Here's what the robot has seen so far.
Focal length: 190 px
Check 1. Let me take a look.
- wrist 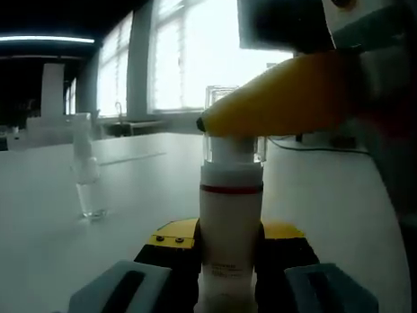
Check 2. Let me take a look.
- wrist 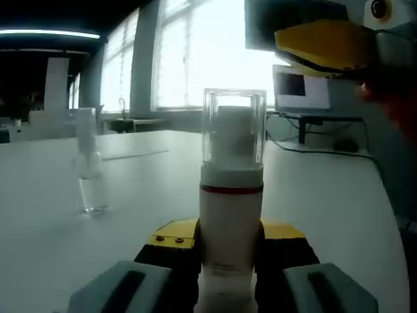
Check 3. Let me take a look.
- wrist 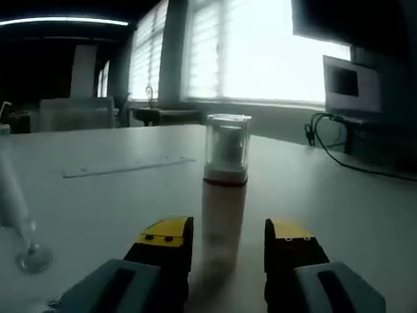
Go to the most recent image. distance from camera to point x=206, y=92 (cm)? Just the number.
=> 177.5
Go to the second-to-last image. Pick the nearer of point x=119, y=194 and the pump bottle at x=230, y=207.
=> pump bottle at x=230, y=207
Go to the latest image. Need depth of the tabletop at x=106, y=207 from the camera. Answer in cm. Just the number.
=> 22.1
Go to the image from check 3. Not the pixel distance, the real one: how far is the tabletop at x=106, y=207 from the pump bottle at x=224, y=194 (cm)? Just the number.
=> 18.1
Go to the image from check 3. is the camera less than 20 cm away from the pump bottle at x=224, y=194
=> yep
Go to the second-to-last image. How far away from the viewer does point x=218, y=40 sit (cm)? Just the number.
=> 145.6
